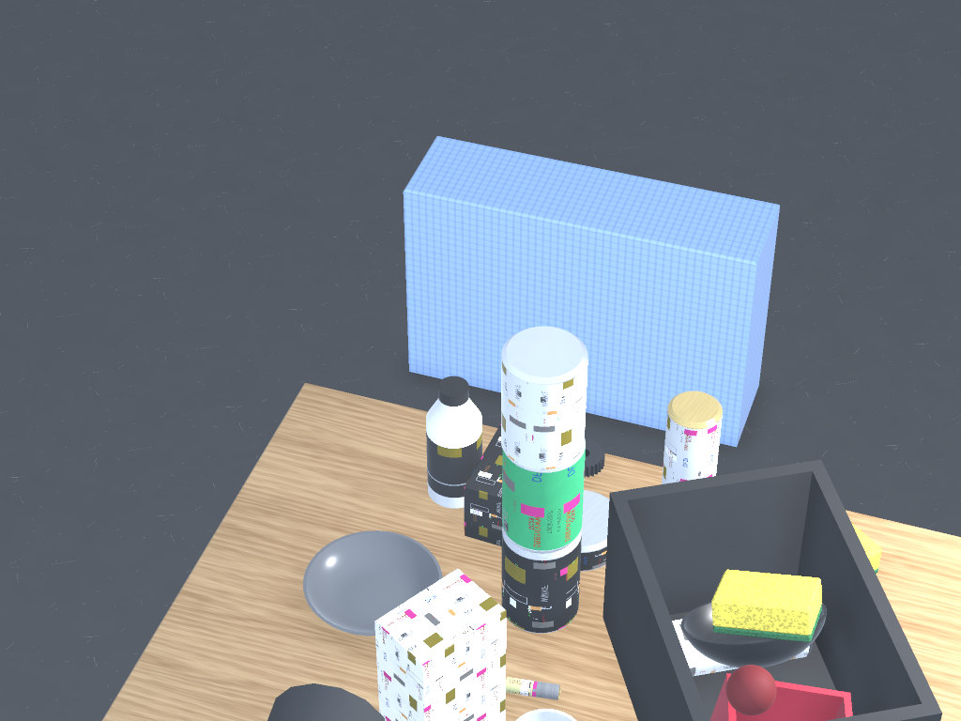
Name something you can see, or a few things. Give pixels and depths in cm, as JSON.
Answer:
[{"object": "can", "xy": [692, 437], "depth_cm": 201.9}, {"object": "bottle", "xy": [452, 442], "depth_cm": 205.1}]

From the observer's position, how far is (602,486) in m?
2.13

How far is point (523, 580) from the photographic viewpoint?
6.370 feet

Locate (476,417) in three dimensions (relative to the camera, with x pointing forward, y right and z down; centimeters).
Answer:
(205.7, -0.4, 5.6)

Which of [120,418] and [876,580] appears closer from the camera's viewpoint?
[876,580]

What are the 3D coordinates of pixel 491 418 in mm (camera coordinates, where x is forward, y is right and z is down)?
(3590, 18, 99)

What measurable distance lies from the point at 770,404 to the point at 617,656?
67.10 inches

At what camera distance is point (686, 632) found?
1858 mm

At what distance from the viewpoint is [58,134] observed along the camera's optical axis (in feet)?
13.81

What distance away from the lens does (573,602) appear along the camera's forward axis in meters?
1.98

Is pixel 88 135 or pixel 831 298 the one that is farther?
pixel 88 135

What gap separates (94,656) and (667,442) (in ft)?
4.71

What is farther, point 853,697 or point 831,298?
point 831,298

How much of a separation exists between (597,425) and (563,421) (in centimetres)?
178.0

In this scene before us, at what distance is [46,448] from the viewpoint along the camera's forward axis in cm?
353.8

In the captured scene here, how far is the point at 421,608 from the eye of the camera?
1794 millimetres

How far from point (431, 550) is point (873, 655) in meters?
0.47

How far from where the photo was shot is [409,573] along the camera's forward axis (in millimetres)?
2037
